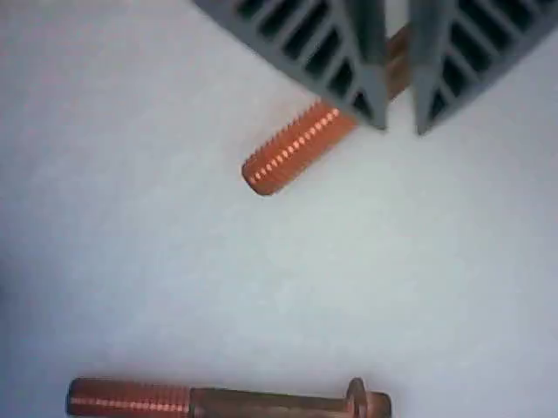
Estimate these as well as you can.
The z-distance from the camera to the surface at [126, 374] is 17.9 cm.
Along the camera's viewing axis, the surface at [31, 376] is 18.2 cm out.
Relative to the camera, the surface at [41, 385] sits at a depth of 18.1 cm.
